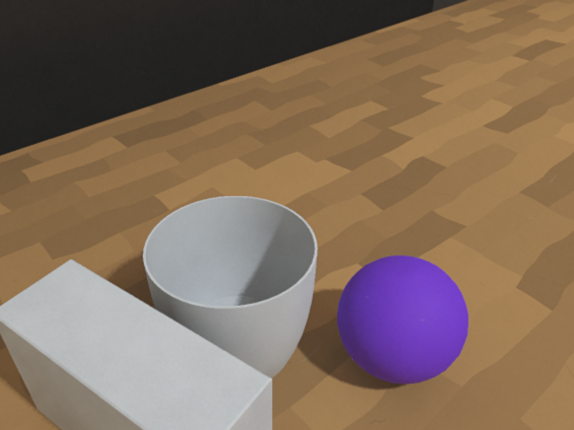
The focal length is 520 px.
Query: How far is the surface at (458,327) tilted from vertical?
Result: approximately 27°
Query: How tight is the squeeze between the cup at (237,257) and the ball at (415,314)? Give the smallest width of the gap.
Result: approximately 1.5 centimeters
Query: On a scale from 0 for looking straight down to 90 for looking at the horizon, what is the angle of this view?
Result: approximately 53°
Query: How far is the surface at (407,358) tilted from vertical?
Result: approximately 13°
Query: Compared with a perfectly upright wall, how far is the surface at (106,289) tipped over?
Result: approximately 90°
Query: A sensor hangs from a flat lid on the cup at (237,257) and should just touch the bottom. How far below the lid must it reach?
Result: approximately 7.0 centimeters
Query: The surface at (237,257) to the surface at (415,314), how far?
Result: approximately 11.7 centimeters
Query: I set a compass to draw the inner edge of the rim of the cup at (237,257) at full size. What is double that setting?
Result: approximately 8.4 centimeters
